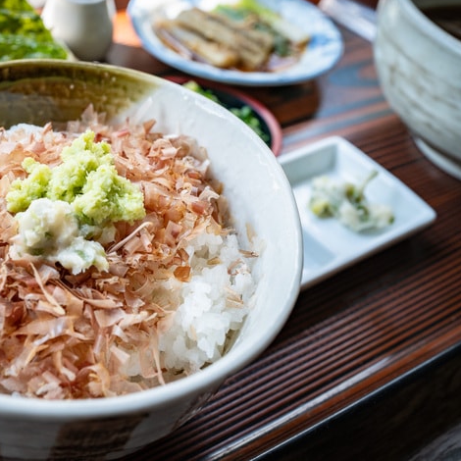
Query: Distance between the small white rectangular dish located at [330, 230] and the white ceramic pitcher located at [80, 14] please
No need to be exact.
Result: Around 7 in.
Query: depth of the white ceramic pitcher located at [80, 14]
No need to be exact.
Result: Around 19 in.
